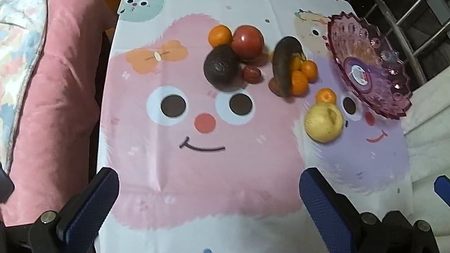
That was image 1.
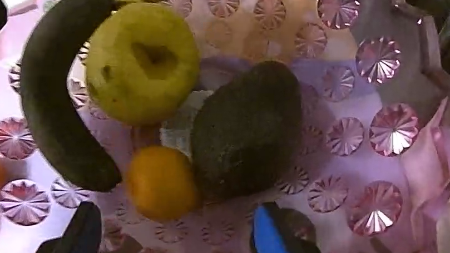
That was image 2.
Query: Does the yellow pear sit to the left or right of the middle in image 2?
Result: left
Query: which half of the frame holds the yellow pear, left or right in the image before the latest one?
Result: right
